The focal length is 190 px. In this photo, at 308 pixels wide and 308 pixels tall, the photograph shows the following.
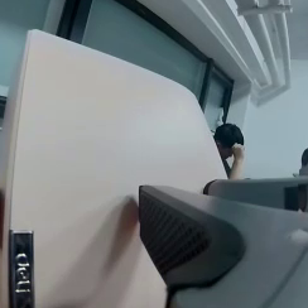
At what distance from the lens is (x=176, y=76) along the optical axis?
1.79m

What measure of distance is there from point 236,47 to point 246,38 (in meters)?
0.15

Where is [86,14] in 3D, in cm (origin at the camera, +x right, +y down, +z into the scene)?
(-31.3, -74.1, 79.8)

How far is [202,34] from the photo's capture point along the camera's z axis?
4.955 ft

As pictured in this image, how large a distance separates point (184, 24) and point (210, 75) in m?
0.88

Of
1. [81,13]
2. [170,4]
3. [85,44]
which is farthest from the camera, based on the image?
[170,4]

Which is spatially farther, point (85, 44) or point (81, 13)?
point (85, 44)

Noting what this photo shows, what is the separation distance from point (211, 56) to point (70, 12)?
5.595ft

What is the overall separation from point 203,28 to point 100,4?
0.87 meters

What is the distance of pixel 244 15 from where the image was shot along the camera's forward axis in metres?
1.42

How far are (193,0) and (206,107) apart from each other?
1.46 m

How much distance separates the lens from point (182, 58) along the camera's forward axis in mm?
1797

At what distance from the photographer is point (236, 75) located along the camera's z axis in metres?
2.56

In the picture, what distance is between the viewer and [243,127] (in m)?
2.86

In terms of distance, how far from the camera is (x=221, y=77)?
2.49 metres

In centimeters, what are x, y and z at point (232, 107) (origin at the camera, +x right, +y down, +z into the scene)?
(118.5, -61.8, 291.1)

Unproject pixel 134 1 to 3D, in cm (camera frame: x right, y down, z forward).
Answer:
(-5.5, -102.3, 106.5)

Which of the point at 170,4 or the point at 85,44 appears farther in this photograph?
the point at 170,4

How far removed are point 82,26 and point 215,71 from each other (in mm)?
1886

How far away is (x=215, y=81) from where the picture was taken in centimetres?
251.1

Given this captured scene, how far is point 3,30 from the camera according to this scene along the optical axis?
574 mm

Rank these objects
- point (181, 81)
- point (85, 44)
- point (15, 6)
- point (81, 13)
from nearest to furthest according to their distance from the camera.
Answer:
point (15, 6) < point (81, 13) < point (85, 44) < point (181, 81)
